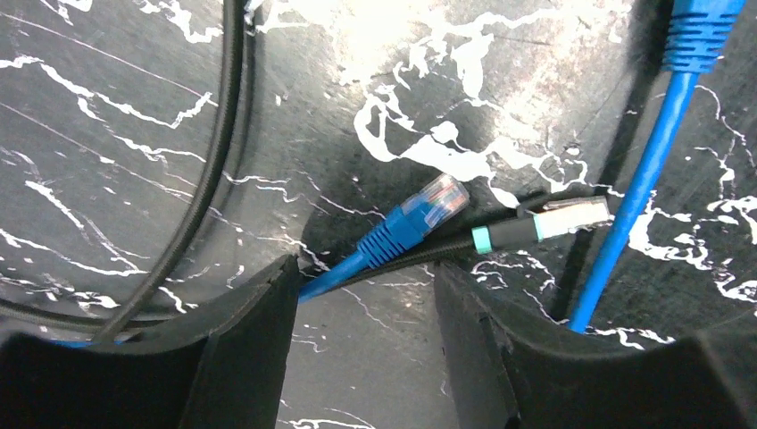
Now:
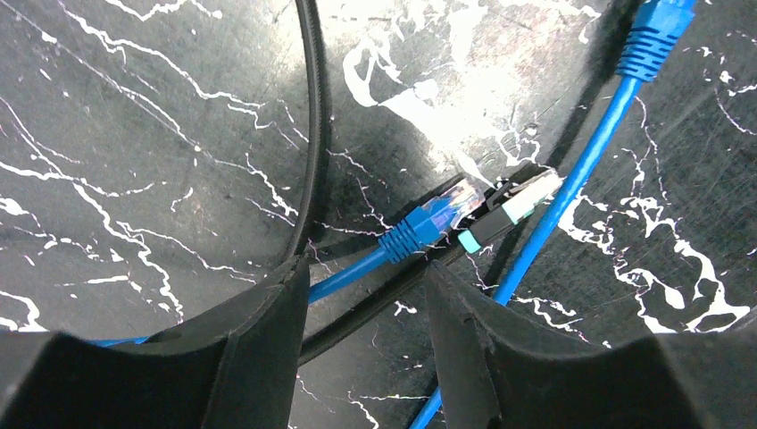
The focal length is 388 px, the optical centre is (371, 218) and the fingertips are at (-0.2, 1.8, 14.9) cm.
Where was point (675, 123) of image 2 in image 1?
out of view
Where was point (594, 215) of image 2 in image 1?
[675, 228]
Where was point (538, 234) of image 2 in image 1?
[605, 258]
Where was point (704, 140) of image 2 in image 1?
out of view
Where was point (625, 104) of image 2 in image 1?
[682, 102]
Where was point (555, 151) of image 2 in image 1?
[608, 166]
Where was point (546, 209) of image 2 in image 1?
[609, 230]
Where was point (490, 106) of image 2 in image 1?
[519, 135]
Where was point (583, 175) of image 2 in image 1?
[646, 186]
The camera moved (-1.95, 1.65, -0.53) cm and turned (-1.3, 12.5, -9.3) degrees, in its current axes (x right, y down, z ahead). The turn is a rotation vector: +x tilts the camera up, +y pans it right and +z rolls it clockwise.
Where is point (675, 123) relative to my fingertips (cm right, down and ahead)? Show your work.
Match in image 1: out of view, so can't triangulate
Depth ≈ 14.8 cm
Right of the camera ≈ 11.8 cm
Down from the camera ≈ -3.7 cm
Offset = (right, down, depth) − fingertips = (11.8, -3.7, 14.8) − (-0.2, 1.8, 14.9) = (12.0, -5.5, -0.1) cm
Would the fingertips close on that exact spot? no
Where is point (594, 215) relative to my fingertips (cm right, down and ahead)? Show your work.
Match in image 1: (675, 228)
Lens distortion: small
Corrected for the turn = (675, 228) rotated by (1.3, -12.5, 9.3) degrees = (553, 255)
Shift in x = 553 − 594 = -41 px
Pixels from centre = 553 − 371 = 182 px
Depth = (focal length × move right − pixels from centre × move ahead) / shift = (388 × (-1.95) − 182 × (-0.53)) / (-41) = (-756.6 − (-96.46)) / (-41) = -660.14 / (-41) = 16.1 cm
Right of the camera = (x − centre x) × depth / focal length = (594 − 371) × 16.1 / 388 = 9.3 cm
Down from the camera = (y − centre y) × depth / focal length = (215 − 218) × 16.1 / 388 = -0.1 cm
Offset = (right, down, depth) − fingertips = (9.3, -0.1, 16.1) − (-0.2, 1.8, 14.9) = (9.5, -1.9, 1.2) cm
Would the fingertips close on that exact spot? no
